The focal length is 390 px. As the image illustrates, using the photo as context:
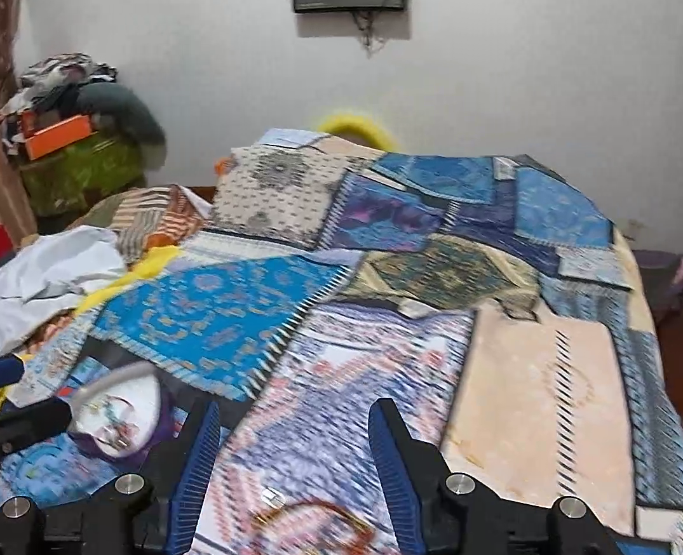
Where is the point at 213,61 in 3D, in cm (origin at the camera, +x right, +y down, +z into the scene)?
(-49.0, -90.3, 138.3)

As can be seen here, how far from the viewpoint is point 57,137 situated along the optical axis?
1.17 metres

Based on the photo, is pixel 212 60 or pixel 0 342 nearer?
pixel 0 342

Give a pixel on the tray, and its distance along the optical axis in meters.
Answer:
[121,407], 0.274 meters

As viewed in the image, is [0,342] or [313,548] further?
[0,342]

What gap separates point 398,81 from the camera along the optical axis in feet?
4.30

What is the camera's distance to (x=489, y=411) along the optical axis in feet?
0.87

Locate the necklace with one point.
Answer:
(312, 540)

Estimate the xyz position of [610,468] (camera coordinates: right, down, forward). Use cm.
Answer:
(21.0, 13.4, 21.8)

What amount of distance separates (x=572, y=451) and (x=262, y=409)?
25.4cm

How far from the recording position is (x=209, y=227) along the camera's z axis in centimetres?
68.1

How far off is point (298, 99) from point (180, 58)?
55.8 centimetres

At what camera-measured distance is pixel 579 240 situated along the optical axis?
0.61m

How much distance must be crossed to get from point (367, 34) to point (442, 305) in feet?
4.00

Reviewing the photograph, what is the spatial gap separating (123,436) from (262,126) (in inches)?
58.44

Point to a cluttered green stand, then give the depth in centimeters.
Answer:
(79, 165), 128.0 centimeters

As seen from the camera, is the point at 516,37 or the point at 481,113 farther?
the point at 481,113

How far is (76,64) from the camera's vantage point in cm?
122.3

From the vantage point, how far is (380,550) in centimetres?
17.4

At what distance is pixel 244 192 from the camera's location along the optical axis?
0.68m
